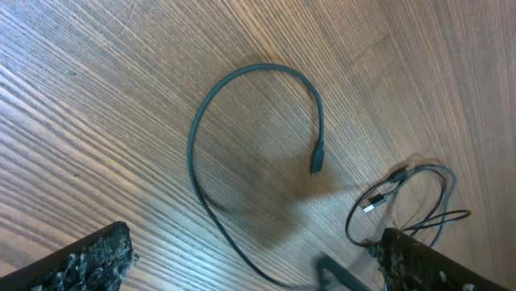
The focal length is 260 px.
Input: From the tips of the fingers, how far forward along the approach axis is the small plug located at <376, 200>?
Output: About 0.195 meters
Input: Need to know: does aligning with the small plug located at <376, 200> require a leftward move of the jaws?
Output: No
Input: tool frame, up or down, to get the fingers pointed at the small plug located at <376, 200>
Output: Down
